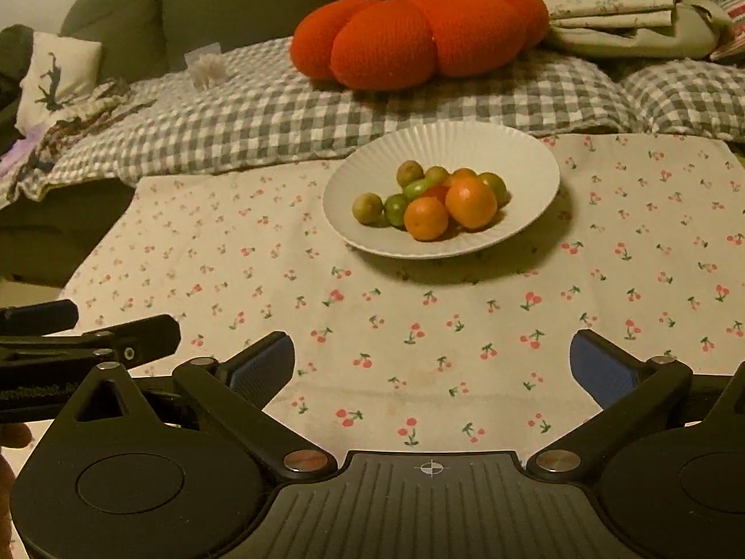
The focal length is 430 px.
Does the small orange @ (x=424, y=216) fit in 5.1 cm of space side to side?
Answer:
Yes
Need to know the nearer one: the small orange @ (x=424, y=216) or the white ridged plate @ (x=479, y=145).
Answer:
The small orange
